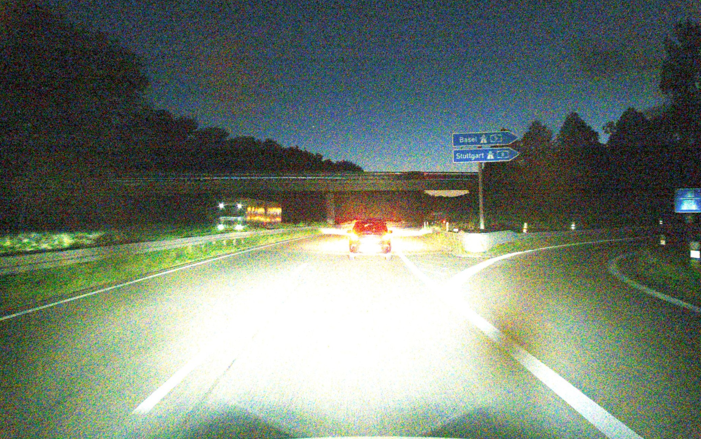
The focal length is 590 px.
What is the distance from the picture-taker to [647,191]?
60329 mm

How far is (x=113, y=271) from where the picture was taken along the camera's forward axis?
573 inches

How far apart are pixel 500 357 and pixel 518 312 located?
11.1 feet

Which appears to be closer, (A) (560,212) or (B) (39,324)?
(B) (39,324)

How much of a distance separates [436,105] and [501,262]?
44.3ft

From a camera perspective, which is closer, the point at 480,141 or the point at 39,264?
the point at 39,264

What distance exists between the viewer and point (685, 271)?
51.2 feet

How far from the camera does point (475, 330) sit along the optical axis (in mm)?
8278

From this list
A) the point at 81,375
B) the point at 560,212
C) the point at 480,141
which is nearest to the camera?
the point at 81,375

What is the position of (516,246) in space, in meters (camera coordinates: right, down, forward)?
(8.46, 1.29, 30.21)

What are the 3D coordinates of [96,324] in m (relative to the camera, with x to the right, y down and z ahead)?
(-3.54, 1.40, 8.33)

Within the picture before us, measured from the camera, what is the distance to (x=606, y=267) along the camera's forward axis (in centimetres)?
2074

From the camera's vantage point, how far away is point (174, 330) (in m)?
8.00

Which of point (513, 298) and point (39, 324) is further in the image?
point (513, 298)

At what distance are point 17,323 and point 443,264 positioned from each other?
14575 millimetres

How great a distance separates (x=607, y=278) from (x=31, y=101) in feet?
111

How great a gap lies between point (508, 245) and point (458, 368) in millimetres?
24320

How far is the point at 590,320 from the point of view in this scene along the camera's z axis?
938 centimetres

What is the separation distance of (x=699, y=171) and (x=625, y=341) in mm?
64343

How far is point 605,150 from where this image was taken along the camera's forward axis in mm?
74170

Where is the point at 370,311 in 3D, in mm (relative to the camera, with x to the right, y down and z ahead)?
(328, 1446, 9816)

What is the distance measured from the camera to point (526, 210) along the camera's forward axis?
5010 cm

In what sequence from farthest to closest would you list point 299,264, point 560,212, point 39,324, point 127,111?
point 127,111
point 560,212
point 299,264
point 39,324
